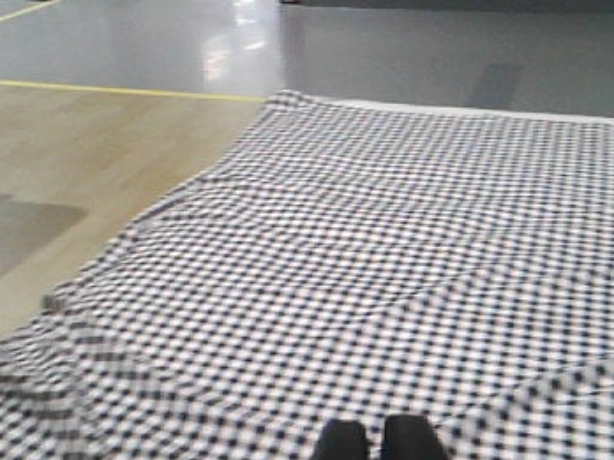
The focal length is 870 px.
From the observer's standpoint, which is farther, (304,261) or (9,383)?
(304,261)

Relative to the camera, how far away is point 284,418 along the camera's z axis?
851 millimetres

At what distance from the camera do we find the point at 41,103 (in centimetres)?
372.6

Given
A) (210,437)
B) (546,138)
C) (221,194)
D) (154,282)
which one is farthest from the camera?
(546,138)

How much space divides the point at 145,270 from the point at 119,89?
2.840 meters

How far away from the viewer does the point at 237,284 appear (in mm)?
1107

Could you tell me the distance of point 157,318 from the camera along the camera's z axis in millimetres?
1047

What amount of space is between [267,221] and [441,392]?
0.484 metres

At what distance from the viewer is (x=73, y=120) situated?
11.381 ft

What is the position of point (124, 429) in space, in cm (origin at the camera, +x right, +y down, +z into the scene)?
(-17.5, 19.3, 85.7)

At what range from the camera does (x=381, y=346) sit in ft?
3.141

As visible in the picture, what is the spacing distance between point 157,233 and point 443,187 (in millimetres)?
439

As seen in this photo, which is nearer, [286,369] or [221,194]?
[286,369]

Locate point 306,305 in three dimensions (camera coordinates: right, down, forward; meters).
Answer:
(-0.001, 0.092, 1.048)

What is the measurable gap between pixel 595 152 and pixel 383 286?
583 millimetres

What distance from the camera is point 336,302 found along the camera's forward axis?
3.453 feet

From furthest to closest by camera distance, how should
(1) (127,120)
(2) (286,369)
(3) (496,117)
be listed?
(1) (127,120) → (3) (496,117) → (2) (286,369)

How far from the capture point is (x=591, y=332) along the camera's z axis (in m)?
0.953

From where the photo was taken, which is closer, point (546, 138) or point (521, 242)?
point (521, 242)

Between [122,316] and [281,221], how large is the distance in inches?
12.08

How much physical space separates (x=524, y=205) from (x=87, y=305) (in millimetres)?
631

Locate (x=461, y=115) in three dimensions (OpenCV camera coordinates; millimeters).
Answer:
(298, -221, 1671)

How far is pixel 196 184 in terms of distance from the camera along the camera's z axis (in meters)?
1.417
